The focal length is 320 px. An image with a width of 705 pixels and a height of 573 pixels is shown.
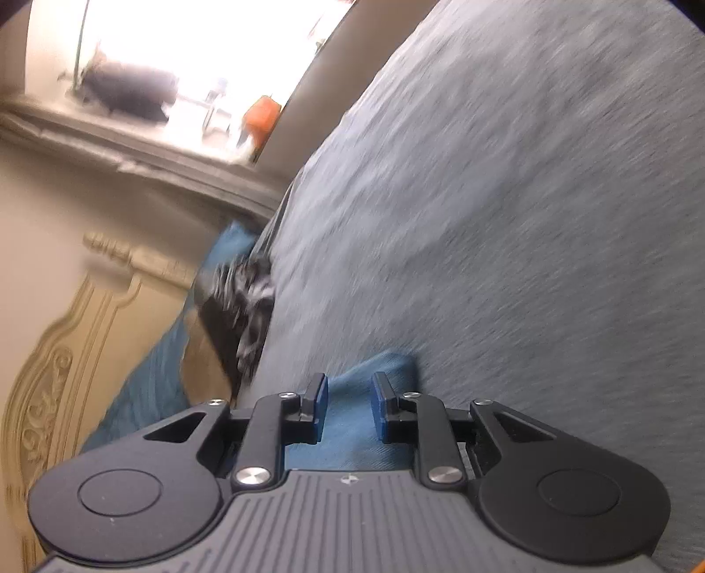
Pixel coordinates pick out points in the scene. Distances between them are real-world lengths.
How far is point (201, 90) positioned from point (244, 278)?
1994mm

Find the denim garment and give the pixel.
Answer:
[354, 409]

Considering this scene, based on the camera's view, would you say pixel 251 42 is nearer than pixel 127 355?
No

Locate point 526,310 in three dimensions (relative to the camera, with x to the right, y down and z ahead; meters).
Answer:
(0.073, 0.004, 0.121)

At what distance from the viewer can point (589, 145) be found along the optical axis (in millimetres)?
108

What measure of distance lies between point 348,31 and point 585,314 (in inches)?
52.49

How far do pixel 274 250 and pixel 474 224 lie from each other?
1.900ft

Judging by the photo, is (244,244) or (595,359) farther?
(244,244)

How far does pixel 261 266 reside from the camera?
64.6 centimetres

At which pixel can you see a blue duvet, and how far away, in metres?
(141, 397), 0.817 metres

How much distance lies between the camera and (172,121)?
1516 mm

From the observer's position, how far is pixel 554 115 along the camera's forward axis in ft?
0.426

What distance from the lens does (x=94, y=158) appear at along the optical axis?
3.848 ft

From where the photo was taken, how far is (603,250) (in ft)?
0.311

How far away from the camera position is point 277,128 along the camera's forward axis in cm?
137.3

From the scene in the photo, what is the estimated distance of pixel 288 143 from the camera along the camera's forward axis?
142.6 cm

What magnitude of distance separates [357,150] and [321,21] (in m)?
1.632

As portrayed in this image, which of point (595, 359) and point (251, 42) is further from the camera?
point (251, 42)

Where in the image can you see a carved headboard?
(57, 375)

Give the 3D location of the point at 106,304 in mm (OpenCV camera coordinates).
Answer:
(-1074, 10, 1172)
